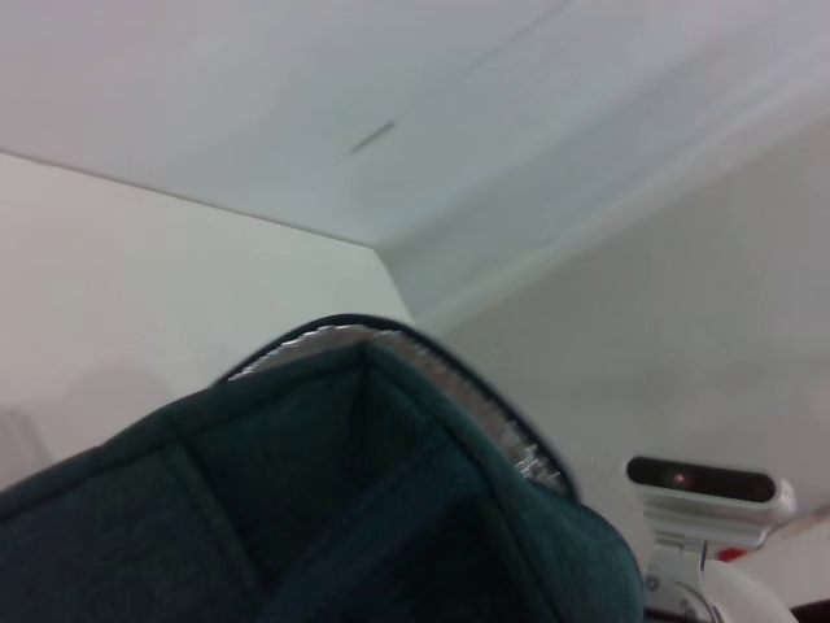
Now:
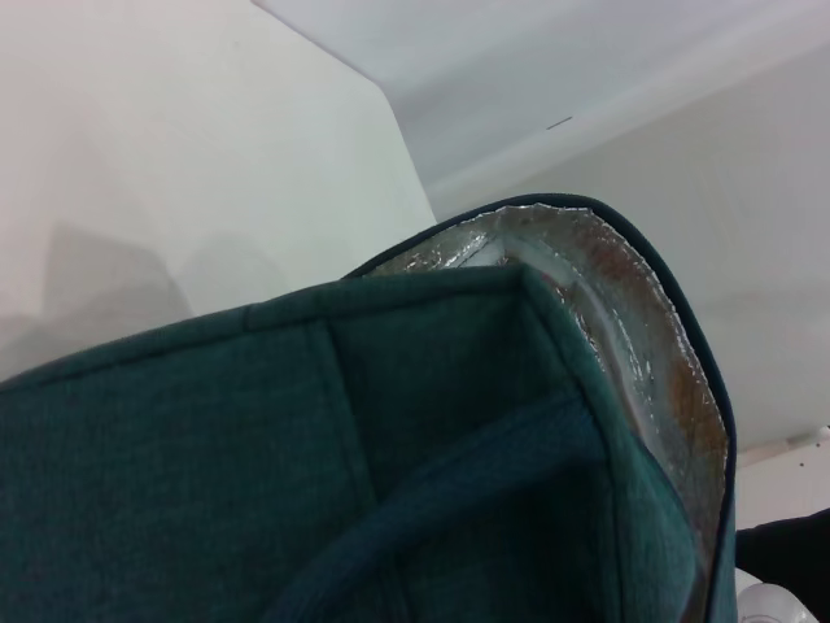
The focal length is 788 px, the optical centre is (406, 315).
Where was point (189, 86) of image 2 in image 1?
[194, 312]
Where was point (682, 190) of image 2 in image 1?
[669, 282]
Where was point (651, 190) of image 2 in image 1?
[640, 285]
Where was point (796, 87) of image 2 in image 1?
[762, 178]
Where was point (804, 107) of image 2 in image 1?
[772, 195]
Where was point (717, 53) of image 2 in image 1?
[675, 166]
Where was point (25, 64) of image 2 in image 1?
[63, 345]
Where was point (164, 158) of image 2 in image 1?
[175, 385]
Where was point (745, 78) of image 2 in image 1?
[711, 176]
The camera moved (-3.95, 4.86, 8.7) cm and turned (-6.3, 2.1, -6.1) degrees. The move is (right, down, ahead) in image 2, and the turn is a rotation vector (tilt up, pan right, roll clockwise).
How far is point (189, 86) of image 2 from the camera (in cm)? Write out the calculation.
Same point in image 1: (194, 312)
Lens distortion: small
Corrected for the turn = (194, 312) rotated by (6.3, -2.1, 6.1) degrees = (167, 200)
Shift in y = 200 - 86 = 114 px
Pixels from centre = 200 - 315 = -115 px
Depth = (focal length * move down - pixels from centre * move ahead) / shift = (788 * 4.86 - (-115) * 8.7) / 114 = (3829.68 - (-1000.5)) / 114 = 4830.18 / 114 = 42.4 cm
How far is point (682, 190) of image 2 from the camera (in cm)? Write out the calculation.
Same point in image 1: (669, 282)
Lens distortion: small
Corrected for the turn = (669, 282) rotated by (6.3, -2.1, 6.1) degrees = (646, 222)
Shift in x = 646 - 682 = -36 px
Pixels from centre = 646 - 406 = 240 px
Depth = (focal length * move right - pixels from centre * move ahead) / shift = (788 * (-3.95) - 240 * 8.7) / (-36) = (-3112.6 - 2088) / (-36) = -5200.6 / (-36) = 144.5 cm
